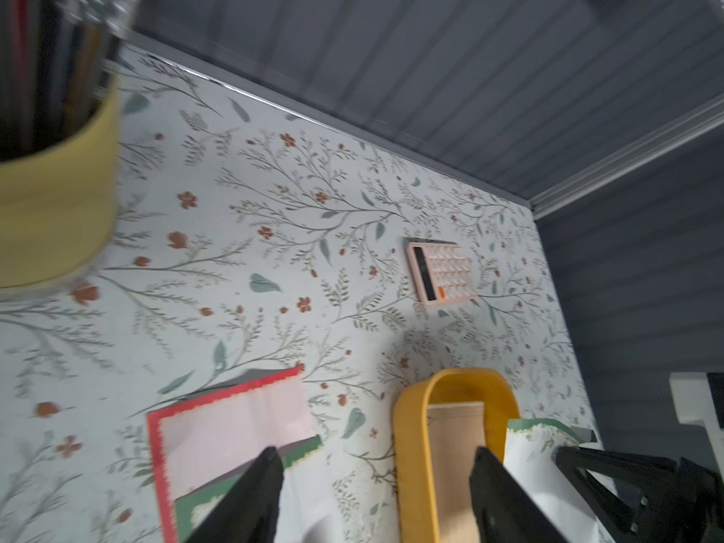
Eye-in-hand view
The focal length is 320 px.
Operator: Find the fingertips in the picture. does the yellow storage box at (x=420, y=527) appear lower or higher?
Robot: lower
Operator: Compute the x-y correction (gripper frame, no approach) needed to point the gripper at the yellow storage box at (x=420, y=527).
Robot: right by 4.1 centimetres / down by 22.4 centimetres
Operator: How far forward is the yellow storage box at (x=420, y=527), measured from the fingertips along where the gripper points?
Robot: 9.9 centimetres
